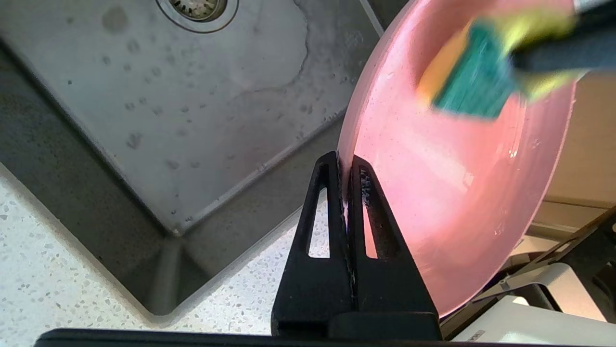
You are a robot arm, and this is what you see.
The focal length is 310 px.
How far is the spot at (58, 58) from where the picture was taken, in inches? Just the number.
15.6

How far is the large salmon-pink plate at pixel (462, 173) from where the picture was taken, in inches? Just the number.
8.4

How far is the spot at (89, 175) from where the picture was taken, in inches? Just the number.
13.9

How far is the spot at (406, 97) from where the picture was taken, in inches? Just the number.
6.7

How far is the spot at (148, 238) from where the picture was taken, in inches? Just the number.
15.1

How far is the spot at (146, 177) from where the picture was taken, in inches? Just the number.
17.1

